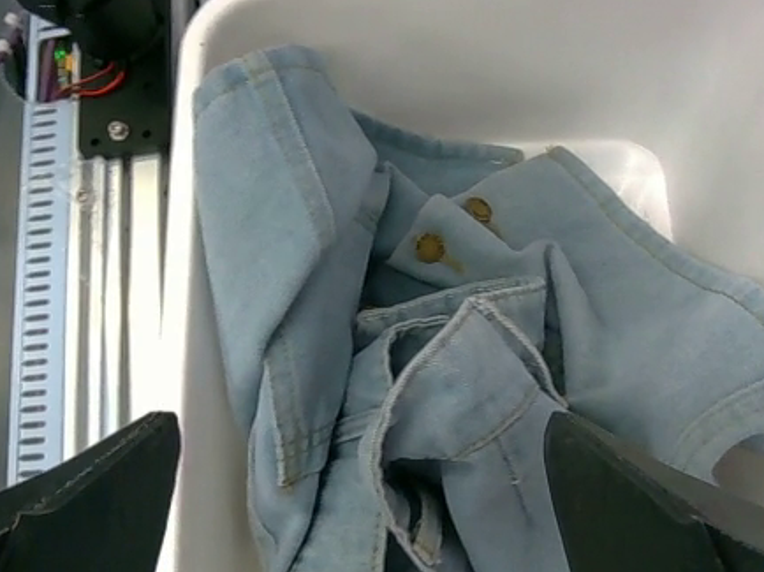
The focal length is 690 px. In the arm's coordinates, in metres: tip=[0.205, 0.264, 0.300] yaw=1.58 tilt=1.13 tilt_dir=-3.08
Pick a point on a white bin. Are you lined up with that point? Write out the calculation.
White bin: at (664, 55)
Where the gripper would land, going straight down: (401, 468)
Error right in the image ~ 0.136 m
Error up in the image ~ 0.211 m
Image right, in the arm's axes = (cos(yaw), sin(yaw)) = (cos(1.58), sin(1.58)) = (-0.009, 1.000)
Image up, in the arm's axes = (-sin(yaw), cos(yaw)) = (-1.000, -0.009)
Move = error right * image right + error up * image up = 0.136 * (-0.009, 1.000) + 0.211 * (-1.000, -0.009) = (-0.212, 0.134) m
New position = tip + move = (0.205, 0.264) + (-0.212, 0.134) = (-0.007, 0.398) m
Length of the move = sqrt((-0.212)**2 + 0.134**2) = 0.251 m
Lined up (within 0.02 m)? 0.251 >= 0.02, so no
